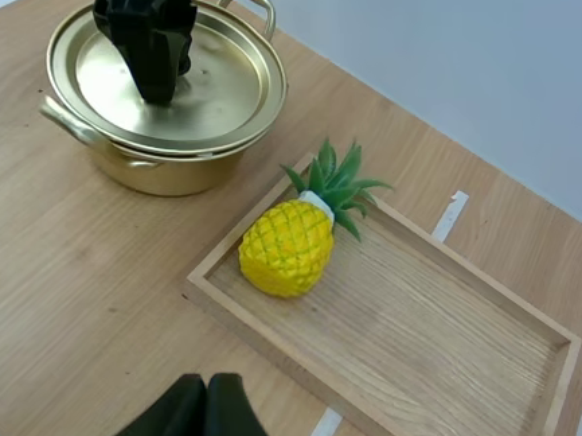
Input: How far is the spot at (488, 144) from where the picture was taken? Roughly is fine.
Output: approximately 52 cm
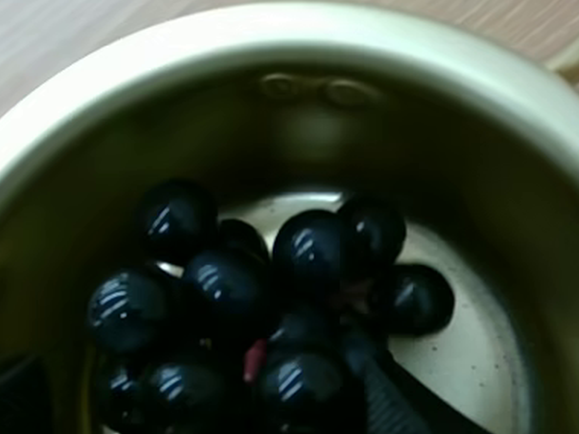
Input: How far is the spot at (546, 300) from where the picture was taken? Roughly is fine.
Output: approximately 14 cm
